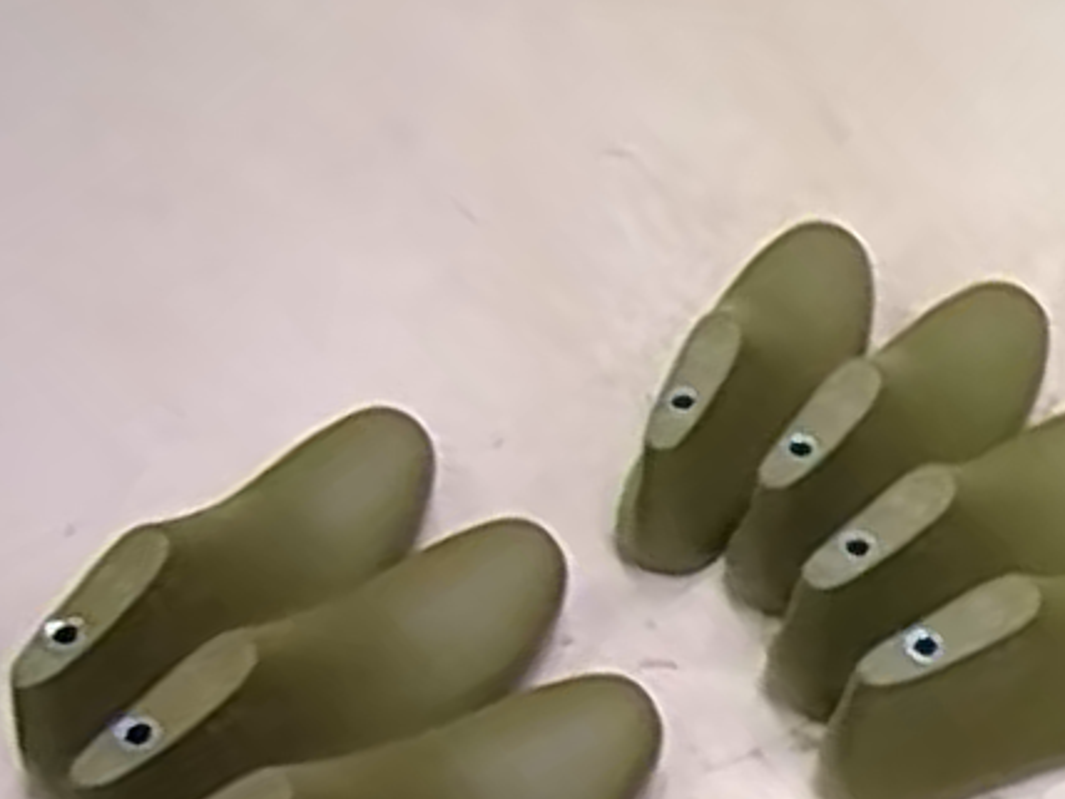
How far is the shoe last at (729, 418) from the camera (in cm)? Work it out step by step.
Opposite edges: (852, 232), (623, 560)
Real size ≈ 20.6 cm
Apparent size = √((852 − 623)² + (560 − 232)²) = 400 px
Focal length ≈ 1640 px
Depth = focal length × real size / apparent size = 1640 × 20.6 / 400 = 84.5 cm
